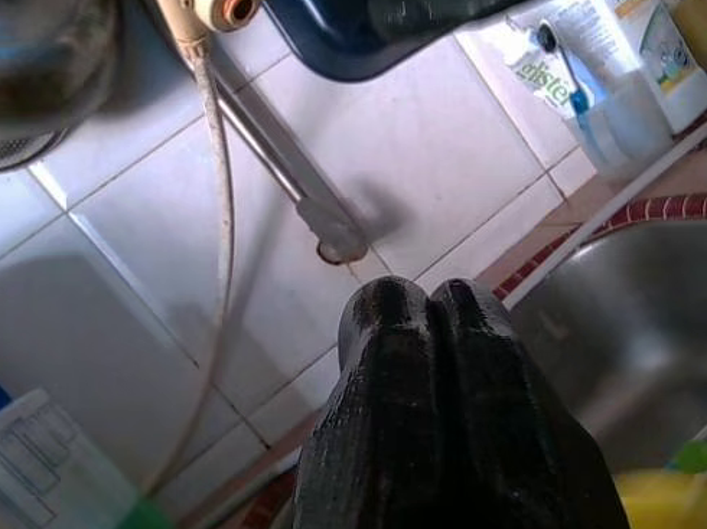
Q: Estimate the camera's range to the surface at (370,196).
A: About 55.6 cm
Q: Estimate the camera's range to the surface at (276,418).
A: About 53.4 cm
Q: Estimate the camera's range to the surface at (612,313).
A: About 48.6 cm
Q: Estimate the camera's range to the surface at (218,81).
A: About 52.7 cm
